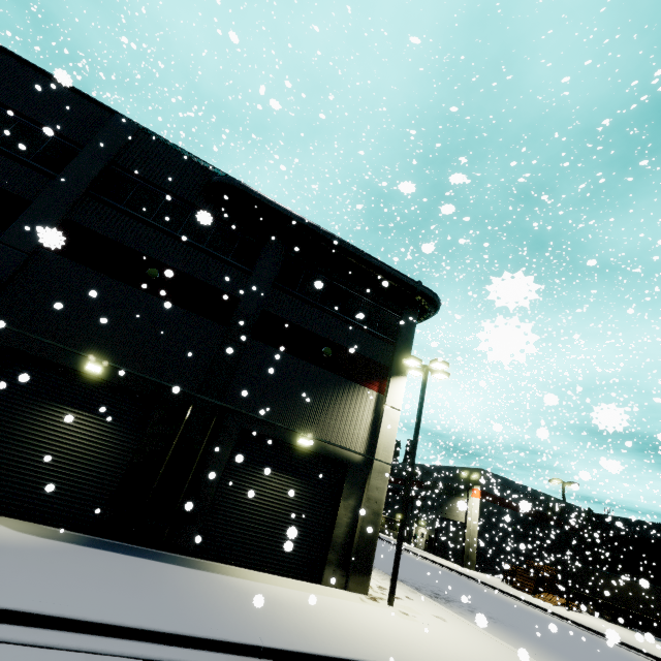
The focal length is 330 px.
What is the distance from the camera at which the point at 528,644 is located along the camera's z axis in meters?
14.0

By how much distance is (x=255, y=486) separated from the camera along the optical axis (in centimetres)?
1280

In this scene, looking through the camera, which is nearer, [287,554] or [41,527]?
[41,527]

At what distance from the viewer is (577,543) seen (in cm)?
4469

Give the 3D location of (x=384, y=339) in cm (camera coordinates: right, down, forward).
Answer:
(282, 46, 1717)

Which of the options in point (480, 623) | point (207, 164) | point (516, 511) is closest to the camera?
point (480, 623)

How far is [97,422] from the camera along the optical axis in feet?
37.1

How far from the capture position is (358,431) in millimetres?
14992

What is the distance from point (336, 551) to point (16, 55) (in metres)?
23.6

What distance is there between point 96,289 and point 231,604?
11.1 meters

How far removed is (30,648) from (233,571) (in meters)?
6.60

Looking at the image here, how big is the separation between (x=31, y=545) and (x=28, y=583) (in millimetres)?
2299

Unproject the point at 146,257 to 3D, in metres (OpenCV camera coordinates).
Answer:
(-7.42, -2.93, 13.30)

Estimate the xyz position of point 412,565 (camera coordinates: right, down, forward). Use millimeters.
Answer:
(6925, 19817, 27875)

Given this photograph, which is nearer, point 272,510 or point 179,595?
point 179,595

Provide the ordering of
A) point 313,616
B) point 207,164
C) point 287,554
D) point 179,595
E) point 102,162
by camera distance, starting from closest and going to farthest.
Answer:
point 179,595 → point 313,616 → point 287,554 → point 102,162 → point 207,164

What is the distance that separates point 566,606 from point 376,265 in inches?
1277

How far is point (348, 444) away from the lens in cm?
1459

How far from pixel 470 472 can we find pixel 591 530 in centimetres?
2154

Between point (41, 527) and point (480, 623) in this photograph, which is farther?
point (41, 527)

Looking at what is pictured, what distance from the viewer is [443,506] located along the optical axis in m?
44.2

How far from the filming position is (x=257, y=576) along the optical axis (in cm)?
1098

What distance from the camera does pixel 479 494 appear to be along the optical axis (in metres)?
40.0
